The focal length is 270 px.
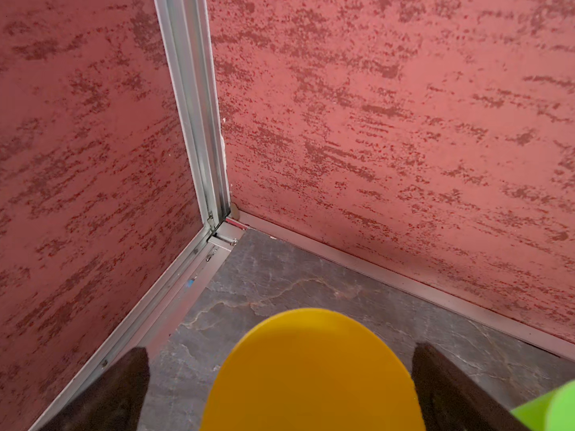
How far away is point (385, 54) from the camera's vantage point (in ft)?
0.688

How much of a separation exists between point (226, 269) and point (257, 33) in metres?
0.237

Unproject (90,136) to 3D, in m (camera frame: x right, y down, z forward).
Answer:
(-0.164, -0.062, 0.216)

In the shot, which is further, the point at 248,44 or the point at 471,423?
the point at 248,44

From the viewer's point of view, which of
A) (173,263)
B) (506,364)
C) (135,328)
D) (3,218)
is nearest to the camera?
(3,218)

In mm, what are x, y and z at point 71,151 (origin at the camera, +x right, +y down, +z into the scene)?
(-172, -48, 207)

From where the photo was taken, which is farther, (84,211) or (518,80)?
(84,211)

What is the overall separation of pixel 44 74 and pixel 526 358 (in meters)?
0.471

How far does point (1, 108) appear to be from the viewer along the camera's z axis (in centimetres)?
16.0

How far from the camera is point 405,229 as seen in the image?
30.6 cm

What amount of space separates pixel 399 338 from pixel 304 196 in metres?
0.179

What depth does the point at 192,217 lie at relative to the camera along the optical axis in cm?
39.2

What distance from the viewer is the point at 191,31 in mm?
245

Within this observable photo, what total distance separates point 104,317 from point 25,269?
0.371 ft

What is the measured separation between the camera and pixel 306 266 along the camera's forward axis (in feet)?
1.096

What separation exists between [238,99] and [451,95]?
205 millimetres

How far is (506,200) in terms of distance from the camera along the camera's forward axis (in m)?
0.239

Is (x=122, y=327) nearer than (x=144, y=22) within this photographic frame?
No

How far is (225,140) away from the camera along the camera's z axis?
342 mm

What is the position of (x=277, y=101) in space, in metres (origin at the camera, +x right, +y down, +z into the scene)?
(-0.011, -0.111, 0.276)

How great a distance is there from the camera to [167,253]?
1.199ft

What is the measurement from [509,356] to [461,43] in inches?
10.96

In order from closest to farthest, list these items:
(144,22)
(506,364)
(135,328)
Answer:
(144,22) → (506,364) → (135,328)
